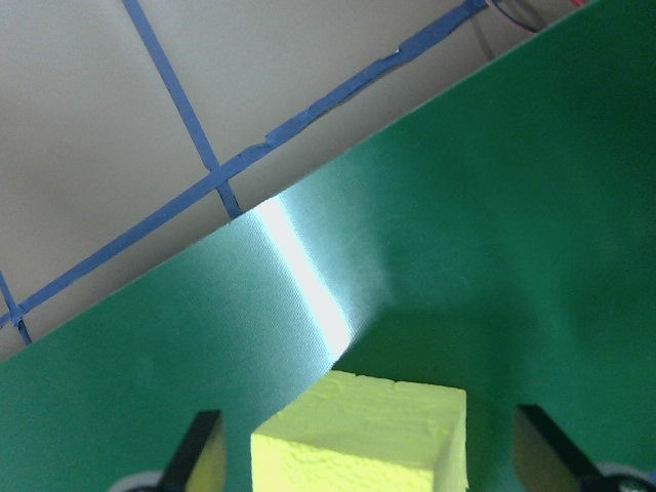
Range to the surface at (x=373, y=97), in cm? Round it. 25 centimetres
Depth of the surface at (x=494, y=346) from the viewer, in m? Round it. 0.18 metres
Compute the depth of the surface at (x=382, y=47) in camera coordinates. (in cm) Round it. 24 centimetres
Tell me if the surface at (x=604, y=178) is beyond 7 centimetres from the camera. yes
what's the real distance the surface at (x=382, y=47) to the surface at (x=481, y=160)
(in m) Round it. 0.10 metres
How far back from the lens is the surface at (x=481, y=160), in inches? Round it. 7 inches
